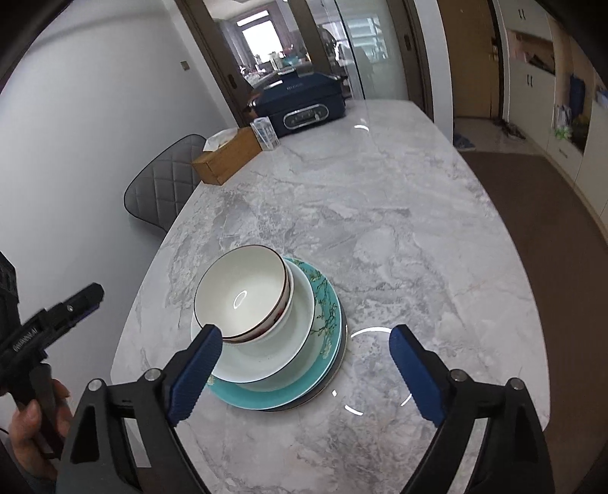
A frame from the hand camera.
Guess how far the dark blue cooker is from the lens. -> 65.0 cm from the camera.
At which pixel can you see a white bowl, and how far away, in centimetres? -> (243, 296), 25.1 cm
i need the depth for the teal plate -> Roughly 27.1 cm.
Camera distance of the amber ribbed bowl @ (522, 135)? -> There isn't an amber ribbed bowl in this view.
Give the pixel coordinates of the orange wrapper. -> There isn't an orange wrapper in this view.
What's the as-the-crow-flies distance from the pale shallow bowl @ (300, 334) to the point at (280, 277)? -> approx 6.3 cm
